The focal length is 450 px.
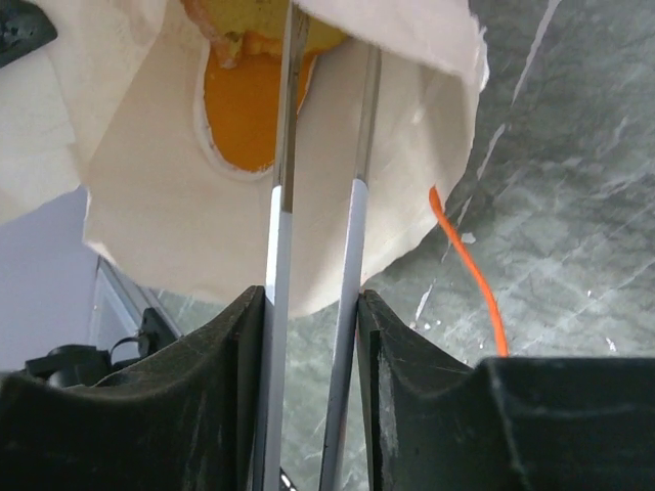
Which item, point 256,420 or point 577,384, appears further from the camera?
point 256,420

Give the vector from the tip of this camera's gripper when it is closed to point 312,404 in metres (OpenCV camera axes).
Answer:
(-0.007, 0.107, 0.201)

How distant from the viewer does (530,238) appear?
0.23m

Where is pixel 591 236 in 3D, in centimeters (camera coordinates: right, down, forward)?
(12.3, -0.4, 20.5)

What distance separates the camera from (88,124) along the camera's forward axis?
201 millimetres

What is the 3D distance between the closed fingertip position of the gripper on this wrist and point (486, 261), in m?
0.13

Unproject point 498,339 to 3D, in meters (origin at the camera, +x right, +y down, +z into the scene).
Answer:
(0.090, 0.049, 0.232)

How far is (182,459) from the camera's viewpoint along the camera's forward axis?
67 millimetres

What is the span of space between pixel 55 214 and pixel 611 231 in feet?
2.22

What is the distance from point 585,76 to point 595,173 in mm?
46

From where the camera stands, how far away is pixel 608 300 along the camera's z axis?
20.1 centimetres

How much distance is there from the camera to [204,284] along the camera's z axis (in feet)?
0.77

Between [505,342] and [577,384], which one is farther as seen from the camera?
[505,342]

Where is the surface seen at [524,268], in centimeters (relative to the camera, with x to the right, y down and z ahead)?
(10.2, 1.2, 22.8)

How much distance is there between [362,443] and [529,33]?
10.78 inches

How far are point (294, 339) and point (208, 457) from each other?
0.29 m

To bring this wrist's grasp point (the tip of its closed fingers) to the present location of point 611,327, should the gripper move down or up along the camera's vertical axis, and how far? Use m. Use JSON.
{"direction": "down", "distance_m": 0.020}

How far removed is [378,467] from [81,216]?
0.68m

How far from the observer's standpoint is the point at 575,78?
0.21 metres

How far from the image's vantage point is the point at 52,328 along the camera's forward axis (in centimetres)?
71.0

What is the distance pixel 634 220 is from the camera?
19.3 cm

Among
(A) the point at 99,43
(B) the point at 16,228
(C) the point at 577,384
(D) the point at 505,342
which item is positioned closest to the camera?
(C) the point at 577,384

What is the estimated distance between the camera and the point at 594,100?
0.20 m

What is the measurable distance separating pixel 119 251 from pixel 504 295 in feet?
0.65

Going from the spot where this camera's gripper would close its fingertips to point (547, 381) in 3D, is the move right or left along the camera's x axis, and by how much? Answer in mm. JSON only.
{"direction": "right", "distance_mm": 21}

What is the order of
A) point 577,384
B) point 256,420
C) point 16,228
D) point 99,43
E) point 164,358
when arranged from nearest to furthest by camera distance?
point 577,384 < point 164,358 < point 256,420 < point 99,43 < point 16,228

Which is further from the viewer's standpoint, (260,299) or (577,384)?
(260,299)
